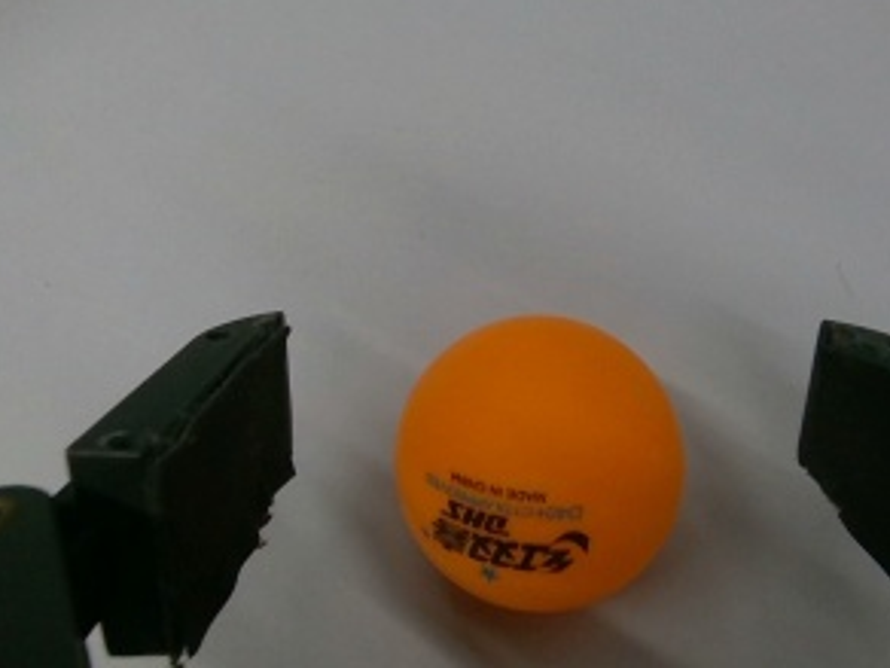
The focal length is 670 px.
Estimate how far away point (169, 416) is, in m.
0.064
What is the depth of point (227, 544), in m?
0.072
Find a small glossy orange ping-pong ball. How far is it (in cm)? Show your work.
Location: (537, 446)
Edge pixels: (541, 318), (541, 611)
Apparent span = 611 - 318 = 293 px
True span ≈ 3.7 cm
Depth = focal length * true span / apparent span = 670 * 3.7 / 293 = 8.5 cm
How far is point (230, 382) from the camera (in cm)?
7.2
